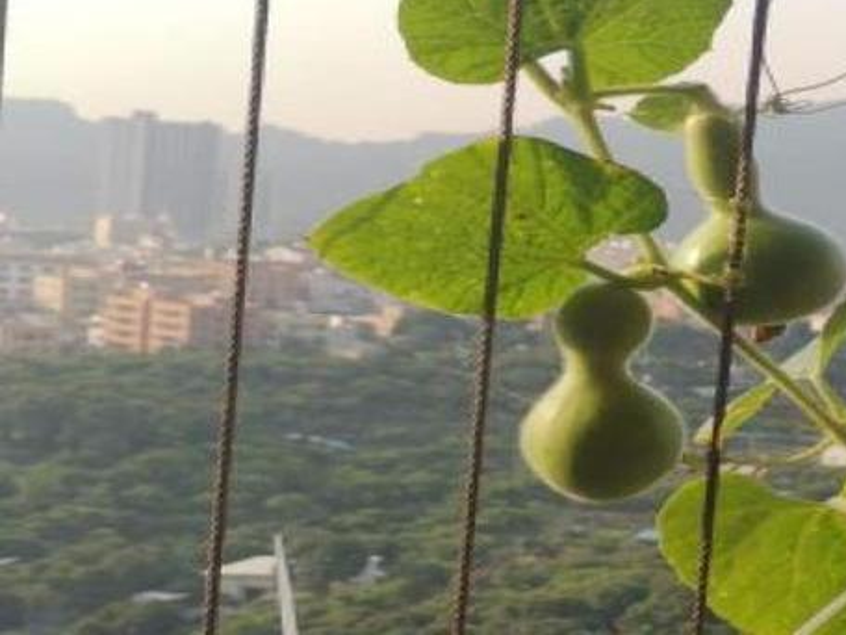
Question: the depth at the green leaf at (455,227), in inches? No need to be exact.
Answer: approximately 49 inches

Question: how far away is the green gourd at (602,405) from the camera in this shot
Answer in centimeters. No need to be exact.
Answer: approximately 122 centimeters

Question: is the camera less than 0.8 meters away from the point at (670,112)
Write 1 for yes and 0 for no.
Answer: 0

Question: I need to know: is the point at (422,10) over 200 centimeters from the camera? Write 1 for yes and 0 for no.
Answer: 0

